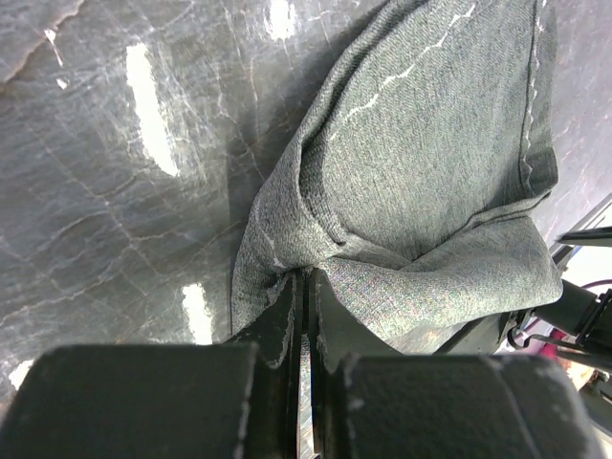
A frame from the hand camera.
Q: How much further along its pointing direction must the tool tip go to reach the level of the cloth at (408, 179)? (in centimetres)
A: 6.1
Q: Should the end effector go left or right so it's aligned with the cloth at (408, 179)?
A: right
